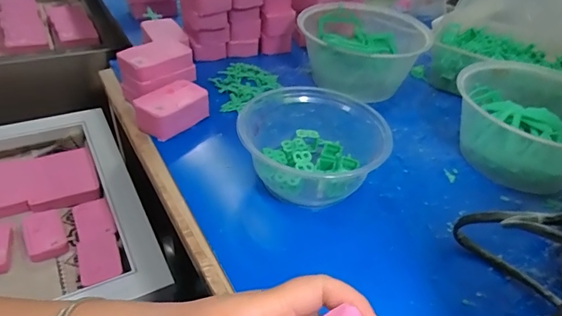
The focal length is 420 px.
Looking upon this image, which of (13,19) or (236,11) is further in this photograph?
(13,19)

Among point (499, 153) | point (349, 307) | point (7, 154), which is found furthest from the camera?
point (7, 154)

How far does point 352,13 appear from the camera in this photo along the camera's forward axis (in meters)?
0.582

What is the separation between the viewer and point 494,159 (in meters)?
0.424

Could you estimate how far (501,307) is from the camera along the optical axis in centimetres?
30.7

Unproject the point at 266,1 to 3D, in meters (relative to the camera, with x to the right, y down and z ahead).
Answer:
(-0.018, -0.207, 0.561)

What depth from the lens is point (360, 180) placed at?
374mm

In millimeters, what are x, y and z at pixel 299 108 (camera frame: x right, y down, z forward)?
(20, -50, 428)

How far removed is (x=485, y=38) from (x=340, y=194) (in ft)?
1.167

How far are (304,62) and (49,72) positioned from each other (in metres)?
0.465

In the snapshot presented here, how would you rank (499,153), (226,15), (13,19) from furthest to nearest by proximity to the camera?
(13,19) → (226,15) → (499,153)

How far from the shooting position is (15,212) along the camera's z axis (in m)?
0.596

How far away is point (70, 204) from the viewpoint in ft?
2.003

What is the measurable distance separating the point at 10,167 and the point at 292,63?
1.491 feet

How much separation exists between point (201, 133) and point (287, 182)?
0.466 ft

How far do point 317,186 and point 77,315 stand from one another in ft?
0.683

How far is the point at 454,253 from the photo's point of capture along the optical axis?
348 millimetres

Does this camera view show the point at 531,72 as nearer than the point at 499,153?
No

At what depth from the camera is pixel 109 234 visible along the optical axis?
0.565 meters

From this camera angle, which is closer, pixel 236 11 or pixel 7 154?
pixel 236 11

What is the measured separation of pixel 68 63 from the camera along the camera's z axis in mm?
765

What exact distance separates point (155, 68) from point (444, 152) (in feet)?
1.080

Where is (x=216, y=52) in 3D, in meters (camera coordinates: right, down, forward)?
(-0.089, -0.145, 0.587)
